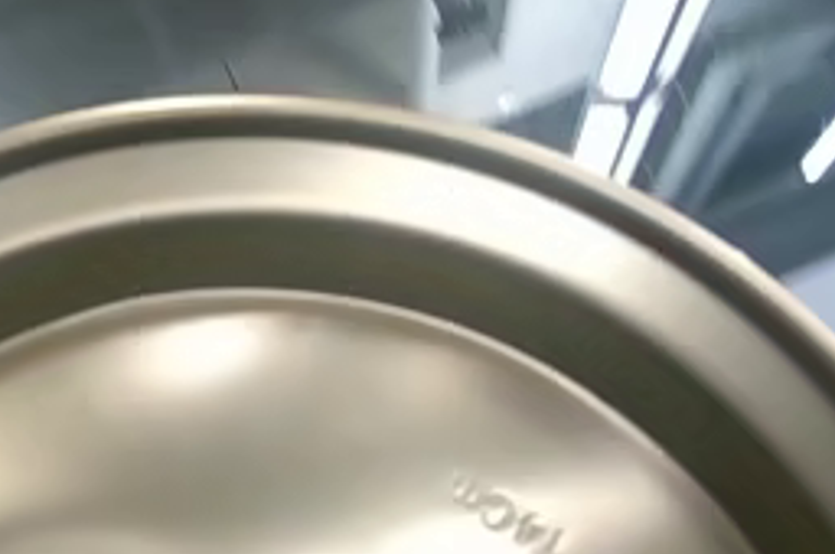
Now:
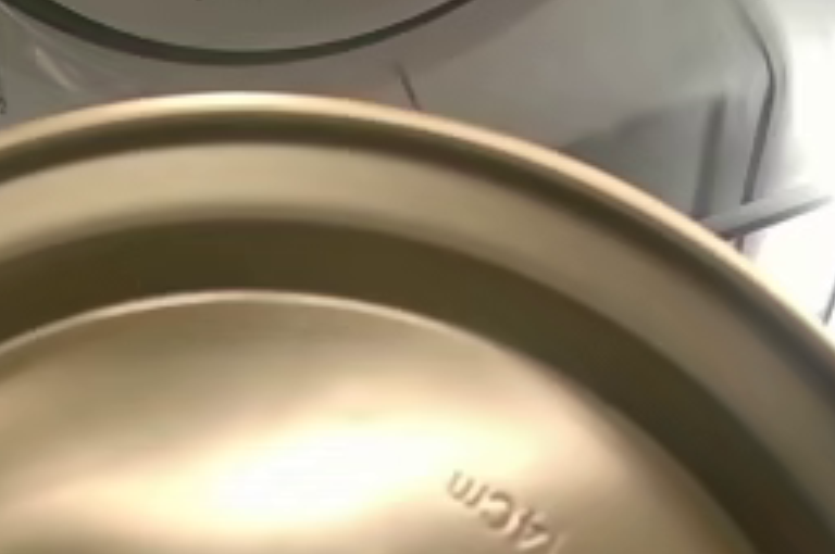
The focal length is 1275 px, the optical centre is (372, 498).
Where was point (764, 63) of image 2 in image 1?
out of view
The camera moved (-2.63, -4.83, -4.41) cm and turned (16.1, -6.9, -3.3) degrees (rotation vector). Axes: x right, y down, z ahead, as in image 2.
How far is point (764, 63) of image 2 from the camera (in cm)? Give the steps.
Match in image 1: out of view, so can't triangulate
Depth by eye ≈ 198.9 cm
